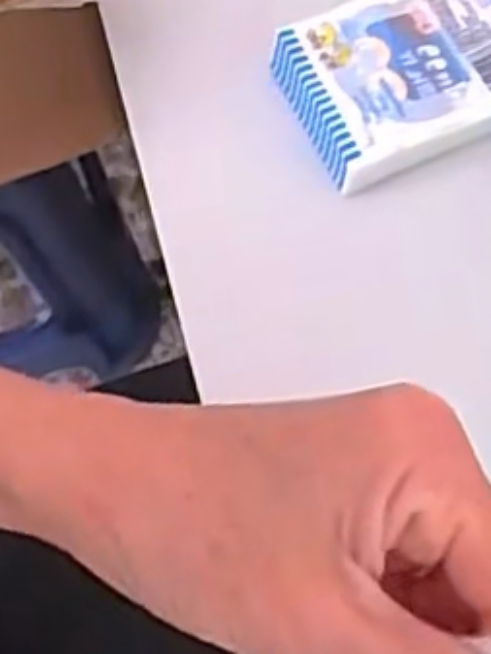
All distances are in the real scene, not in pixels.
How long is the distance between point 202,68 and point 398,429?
239 mm

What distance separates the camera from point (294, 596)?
0.783ft

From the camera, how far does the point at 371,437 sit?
9.84 inches

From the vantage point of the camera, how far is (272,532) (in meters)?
0.240

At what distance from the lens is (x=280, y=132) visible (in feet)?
1.447

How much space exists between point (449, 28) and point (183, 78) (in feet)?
0.361

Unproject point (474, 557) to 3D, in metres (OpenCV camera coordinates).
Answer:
(0.050, 0.049, 0.245)

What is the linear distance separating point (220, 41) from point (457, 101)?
0.101 m

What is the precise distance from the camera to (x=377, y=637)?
0.780 ft

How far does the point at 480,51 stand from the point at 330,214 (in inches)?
3.44

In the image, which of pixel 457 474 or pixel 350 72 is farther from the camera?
pixel 350 72

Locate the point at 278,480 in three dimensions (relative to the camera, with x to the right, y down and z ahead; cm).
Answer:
(0.7, 3.3, 24.8)

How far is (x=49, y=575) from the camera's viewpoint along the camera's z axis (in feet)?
1.698

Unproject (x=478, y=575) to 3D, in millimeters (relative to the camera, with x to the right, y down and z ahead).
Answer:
(51, 53, 246)

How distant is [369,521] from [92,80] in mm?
405

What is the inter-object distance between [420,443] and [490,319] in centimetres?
15.4

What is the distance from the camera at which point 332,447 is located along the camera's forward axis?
25.0 centimetres

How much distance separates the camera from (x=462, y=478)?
0.243 metres

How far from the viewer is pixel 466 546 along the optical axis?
245 millimetres
